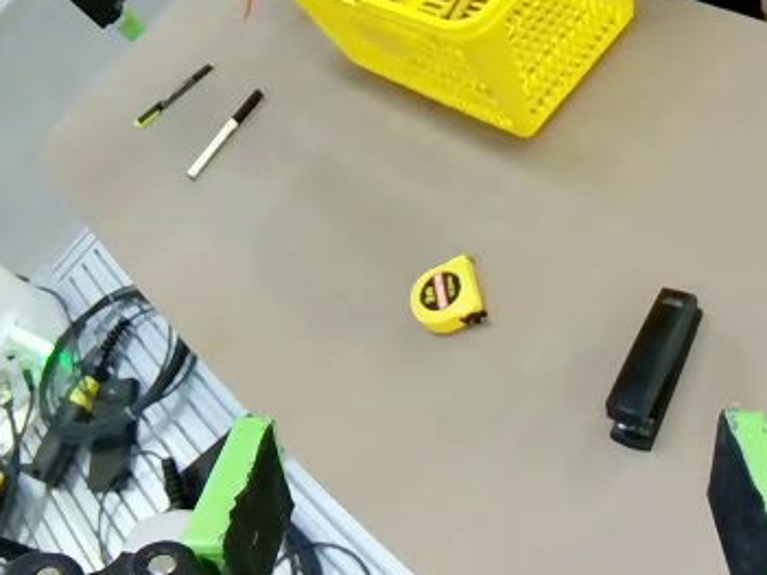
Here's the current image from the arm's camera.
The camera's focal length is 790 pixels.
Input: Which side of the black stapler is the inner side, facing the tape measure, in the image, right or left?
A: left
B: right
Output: A
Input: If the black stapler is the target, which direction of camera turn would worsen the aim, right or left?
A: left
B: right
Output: A
